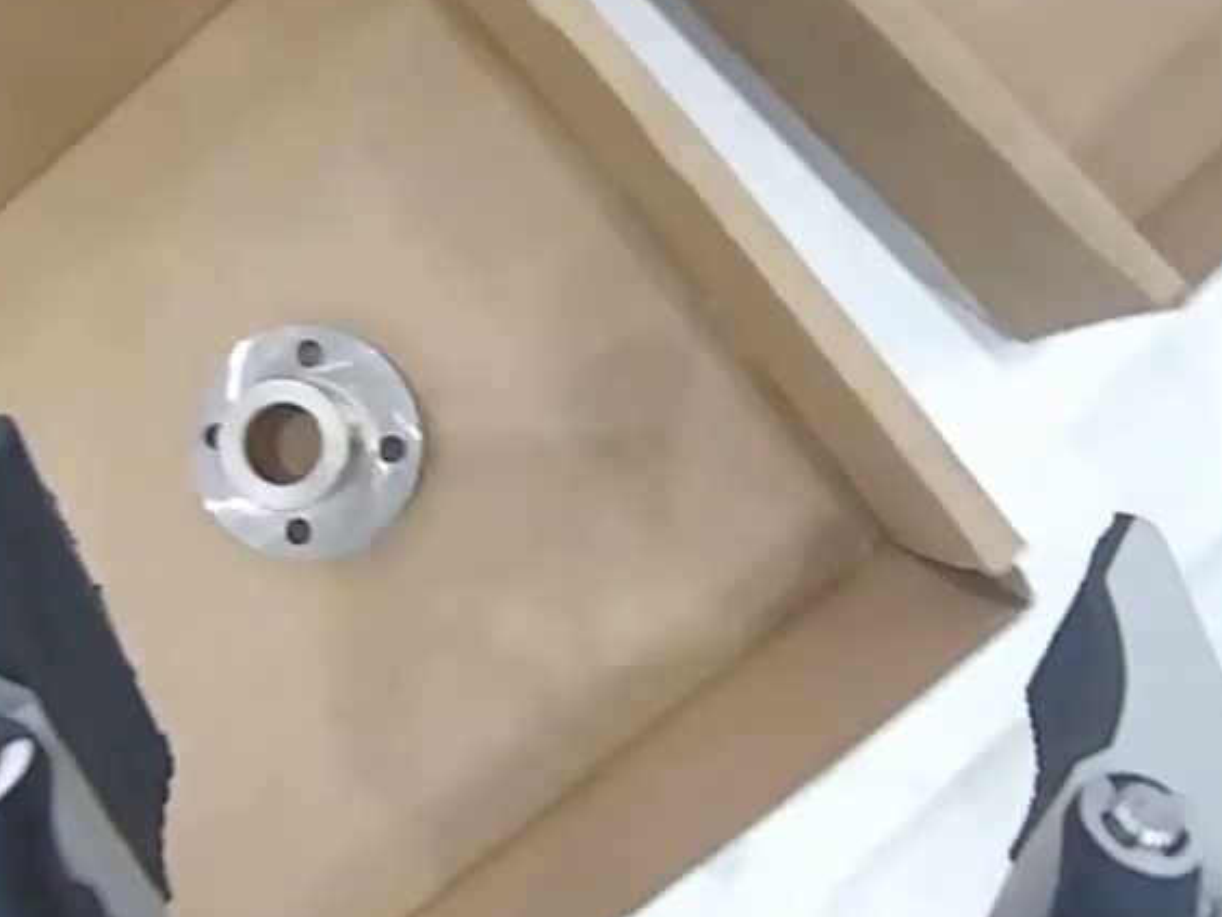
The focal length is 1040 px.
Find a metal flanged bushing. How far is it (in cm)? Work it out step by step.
Pixel: (310, 430)
Edges: (308, 326), (308, 558)
Span in pixels = 558 − 326 = 232 px
Actual span ≈ 5.5 cm
Distance from the camera = focal length × actual span ÷ span in pixels = 1040 × 5.5 ÷ 232 = 24.7 cm
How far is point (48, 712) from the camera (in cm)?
8.5
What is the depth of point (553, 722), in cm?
25.0
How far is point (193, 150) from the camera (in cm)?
25.3
